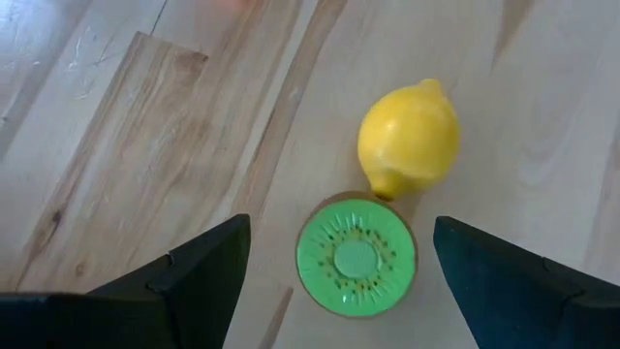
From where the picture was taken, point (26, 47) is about 0.17 metres away.
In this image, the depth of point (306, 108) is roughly 0.18 metres.
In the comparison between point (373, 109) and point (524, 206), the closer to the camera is point (373, 109).
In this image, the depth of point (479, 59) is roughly 0.19 metres.
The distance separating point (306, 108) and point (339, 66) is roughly 0.03 metres.
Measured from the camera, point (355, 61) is 0.19 metres away.
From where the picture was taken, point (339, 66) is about 0.19 metres away.
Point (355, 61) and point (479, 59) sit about 0.08 metres from each other.
